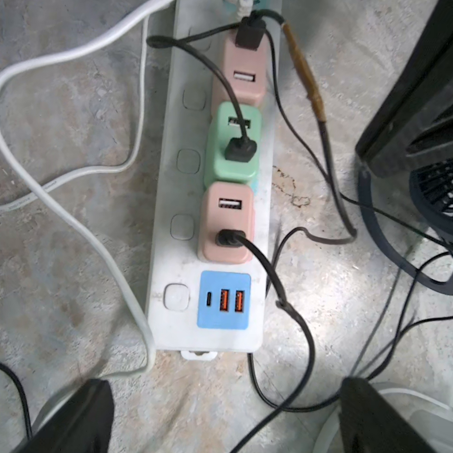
Query: What's the left-right and up-down distance between where the gripper is pointing and the strip seen at (172, 203)?
[A] 34 millimetres right; 5 millimetres up [B] 34 millimetres left; 5 millimetres up
Result: [B] 34 millimetres left; 5 millimetres up
Query: How far ahead along the tool axis is the strip seen at (172, 203) from the TCP?
[A] 69 millimetres [B] 40 millimetres [C] 204 millimetres [D] 118 millimetres
Result: [D] 118 millimetres
